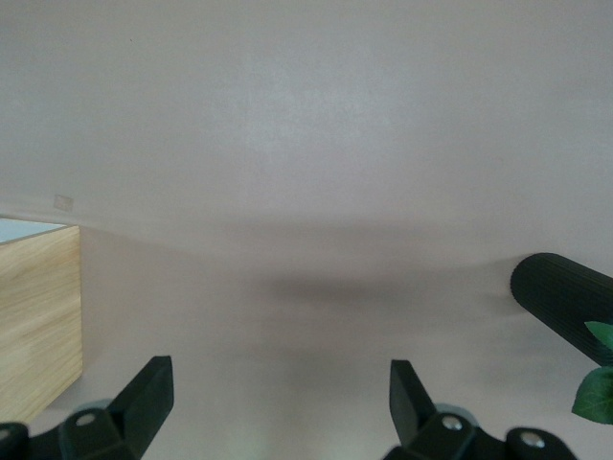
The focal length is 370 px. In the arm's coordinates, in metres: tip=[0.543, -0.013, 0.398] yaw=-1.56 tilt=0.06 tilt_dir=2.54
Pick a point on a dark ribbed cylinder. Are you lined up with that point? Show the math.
Dark ribbed cylinder: pixel (566, 296)
Going straight down, the gripper lands at: (308, 227)
Offset right in the image ≈ 0.304 m
Offset up in the image ≈ -0.065 m
Image right, in the arm's axes = (cos(yaw), sin(yaw)) = (cos(-1.56), sin(-1.56)) = (0.011, -1.000)
Image up, in the arm's axes = (-sin(yaw), cos(yaw)) = (1.000, 0.011)
Move = offset right * image right + offset up * image up = 0.304 * (0.011, -1.000) + (-0.065) * (1.000, 0.011) = (-0.062, -0.305) m
Goal = tip + move = (0.543, -0.013) + (-0.062, -0.305) = (0.481, -0.318) m
Distance to move = sqrt((-0.062)^2 + (-0.305)^2) = 0.311 m
Lined up (within 0.02 m)? 0.311 >= 0.02, so no
